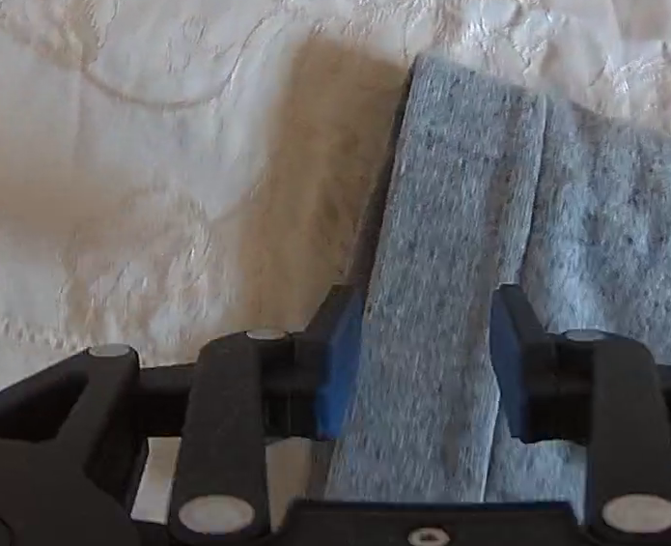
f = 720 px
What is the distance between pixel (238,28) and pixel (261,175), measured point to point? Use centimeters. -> 5
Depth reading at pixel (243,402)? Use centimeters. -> 9
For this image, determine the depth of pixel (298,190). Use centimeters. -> 21
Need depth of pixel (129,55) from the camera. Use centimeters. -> 21
